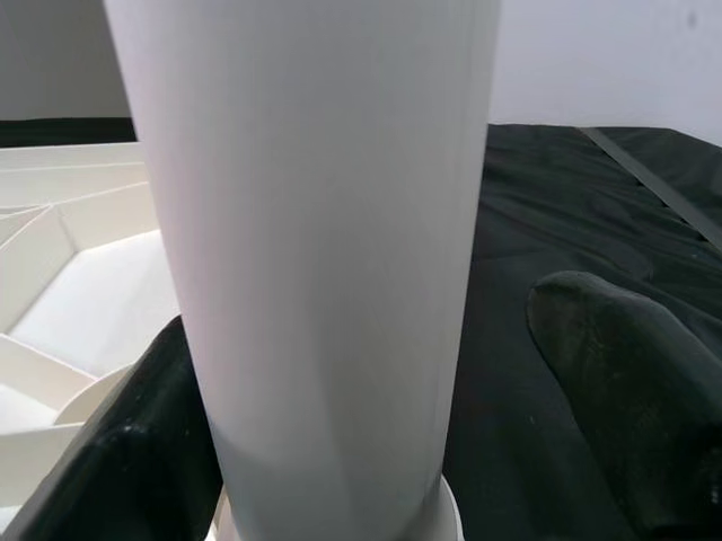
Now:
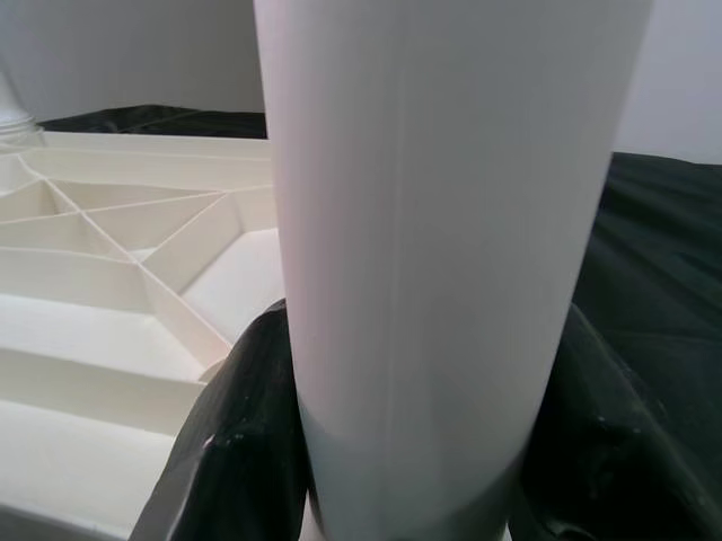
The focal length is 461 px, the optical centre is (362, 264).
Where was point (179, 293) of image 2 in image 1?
[7, 332]
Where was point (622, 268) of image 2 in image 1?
hidden
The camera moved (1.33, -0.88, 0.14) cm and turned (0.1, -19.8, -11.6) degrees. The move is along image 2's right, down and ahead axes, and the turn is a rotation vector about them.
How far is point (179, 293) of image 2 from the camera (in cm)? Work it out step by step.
Same point in image 1: (7, 332)
Lens distortion: small
Without the rotation = (7, 332) rotated by (-0.1, 19.8, 11.6) degrees = (208, 275)
Disparity in x = 208 − 179 = 29 px
Pixels from centre = 208 − 362 = -154 px
Depth = (focal length × move right − pixels from centre × move ahead) / disparity = (461 × 1.33 − (-154) × 0.14) / 29 = (613.13 − (-21.56)) / 29 = 634.69 / 29 = 21.9 cm
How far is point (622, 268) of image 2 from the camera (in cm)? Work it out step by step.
Same point in image 1: hidden, so can't triangulate
Depth ≈ 25.6 cm
